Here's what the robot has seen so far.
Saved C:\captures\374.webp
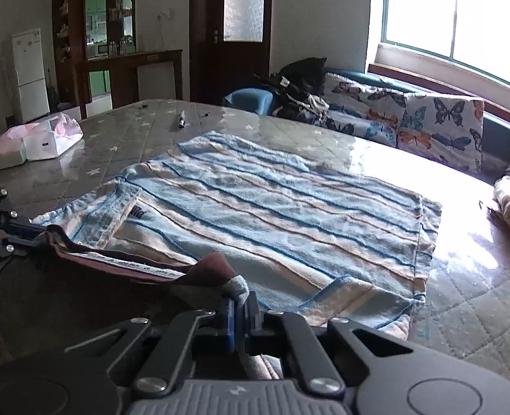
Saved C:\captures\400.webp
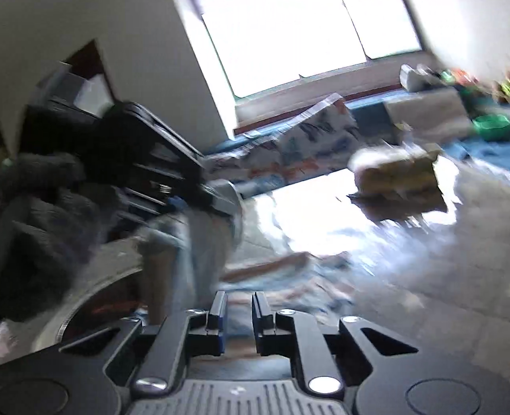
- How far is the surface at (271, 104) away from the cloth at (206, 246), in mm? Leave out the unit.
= 2615
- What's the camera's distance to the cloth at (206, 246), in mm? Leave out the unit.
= 230
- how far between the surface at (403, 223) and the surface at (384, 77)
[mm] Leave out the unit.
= 2602
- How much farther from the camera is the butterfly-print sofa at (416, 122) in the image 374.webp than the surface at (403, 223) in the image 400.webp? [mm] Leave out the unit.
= 1301
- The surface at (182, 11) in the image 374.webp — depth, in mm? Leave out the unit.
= 2343
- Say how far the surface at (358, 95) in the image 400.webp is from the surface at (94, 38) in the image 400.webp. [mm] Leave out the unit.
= 2337
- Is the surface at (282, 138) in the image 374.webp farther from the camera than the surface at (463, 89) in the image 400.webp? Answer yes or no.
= no
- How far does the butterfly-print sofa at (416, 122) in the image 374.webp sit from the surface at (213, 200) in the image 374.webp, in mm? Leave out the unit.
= 1758
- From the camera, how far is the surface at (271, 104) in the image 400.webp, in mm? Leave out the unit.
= 2643
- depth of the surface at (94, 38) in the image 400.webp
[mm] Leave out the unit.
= 2036
